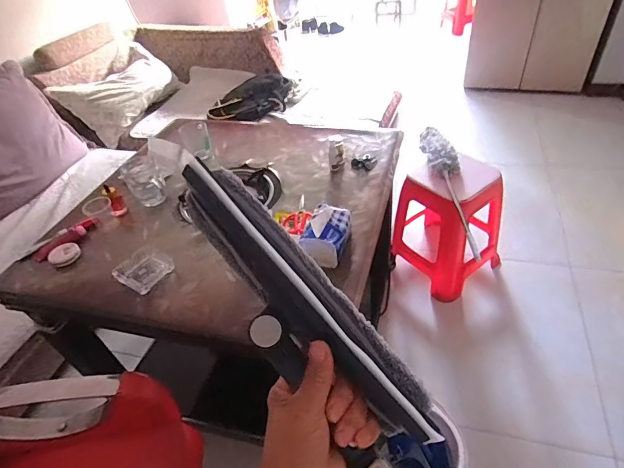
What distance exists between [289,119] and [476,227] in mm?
1143

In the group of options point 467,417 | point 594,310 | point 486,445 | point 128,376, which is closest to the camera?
point 128,376

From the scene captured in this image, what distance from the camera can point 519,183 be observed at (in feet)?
7.03

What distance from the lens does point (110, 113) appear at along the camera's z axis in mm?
2206

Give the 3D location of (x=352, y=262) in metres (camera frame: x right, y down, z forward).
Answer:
(0.099, 0.068, 0.929)

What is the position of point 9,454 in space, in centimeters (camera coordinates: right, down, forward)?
(-71.8, 52.5, 97.3)

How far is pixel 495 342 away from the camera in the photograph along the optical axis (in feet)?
4.81

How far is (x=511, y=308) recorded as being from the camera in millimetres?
1594

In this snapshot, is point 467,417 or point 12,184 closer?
point 467,417

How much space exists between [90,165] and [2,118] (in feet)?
1.24

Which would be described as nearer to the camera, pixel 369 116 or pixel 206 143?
pixel 206 143

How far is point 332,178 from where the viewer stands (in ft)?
3.96

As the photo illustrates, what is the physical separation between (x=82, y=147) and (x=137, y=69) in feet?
2.06

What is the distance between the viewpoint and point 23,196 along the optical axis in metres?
1.90

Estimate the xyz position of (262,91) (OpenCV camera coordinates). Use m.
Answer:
(-0.278, -0.821, 2.283)

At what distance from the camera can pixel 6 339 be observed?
52.45 inches

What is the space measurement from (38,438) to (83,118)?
1768 millimetres

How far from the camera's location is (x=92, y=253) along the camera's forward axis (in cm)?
106.2

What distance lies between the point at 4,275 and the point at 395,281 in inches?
54.33

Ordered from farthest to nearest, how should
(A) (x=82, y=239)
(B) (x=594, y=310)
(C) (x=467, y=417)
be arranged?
(B) (x=594, y=310), (C) (x=467, y=417), (A) (x=82, y=239)

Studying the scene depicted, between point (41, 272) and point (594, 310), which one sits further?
point (594, 310)

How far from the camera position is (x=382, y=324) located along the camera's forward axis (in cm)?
168.3

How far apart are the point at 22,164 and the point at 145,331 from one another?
1450mm
